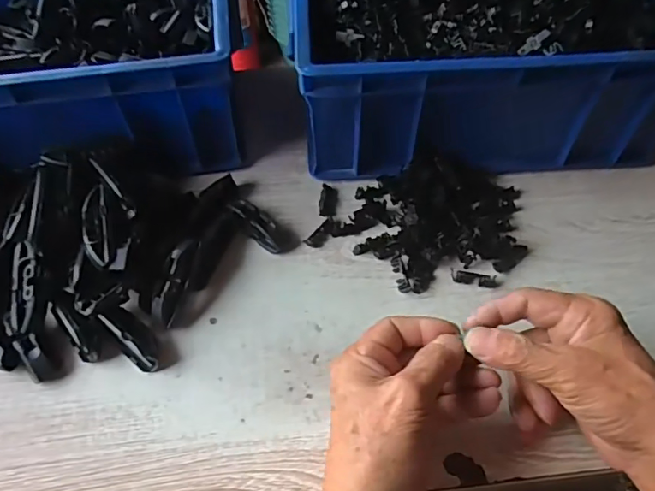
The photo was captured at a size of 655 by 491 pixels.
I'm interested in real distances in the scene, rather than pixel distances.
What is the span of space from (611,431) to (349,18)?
14.52 inches

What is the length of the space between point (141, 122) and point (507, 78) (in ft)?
0.982

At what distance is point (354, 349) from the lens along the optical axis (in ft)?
1.048

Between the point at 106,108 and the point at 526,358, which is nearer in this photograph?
the point at 526,358

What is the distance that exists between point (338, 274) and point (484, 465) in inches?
7.03

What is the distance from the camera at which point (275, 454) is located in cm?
34.3

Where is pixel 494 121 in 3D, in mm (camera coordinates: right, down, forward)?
(143, -106, 437)

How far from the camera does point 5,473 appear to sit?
336 millimetres

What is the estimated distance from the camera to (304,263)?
0.433 m

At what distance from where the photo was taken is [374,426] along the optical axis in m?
0.273

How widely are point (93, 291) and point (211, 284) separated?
0.088m

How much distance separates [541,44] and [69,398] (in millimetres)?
442

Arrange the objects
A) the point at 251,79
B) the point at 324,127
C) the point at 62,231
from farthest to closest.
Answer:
the point at 251,79, the point at 324,127, the point at 62,231

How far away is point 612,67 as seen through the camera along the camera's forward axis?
38.5 centimetres

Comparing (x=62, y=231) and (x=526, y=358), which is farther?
(x=62, y=231)

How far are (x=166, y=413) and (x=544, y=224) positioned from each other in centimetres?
34.8

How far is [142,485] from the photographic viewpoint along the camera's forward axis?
1.092ft

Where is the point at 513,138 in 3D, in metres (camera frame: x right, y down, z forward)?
(0.165, -0.096, 0.454)

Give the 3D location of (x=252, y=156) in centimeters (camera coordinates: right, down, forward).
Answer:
(-7.5, -8.8, 50.9)

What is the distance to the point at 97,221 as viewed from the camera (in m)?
0.388

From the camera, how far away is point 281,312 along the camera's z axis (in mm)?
408

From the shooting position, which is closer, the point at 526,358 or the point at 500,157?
the point at 526,358

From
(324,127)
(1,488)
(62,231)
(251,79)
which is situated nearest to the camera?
(1,488)
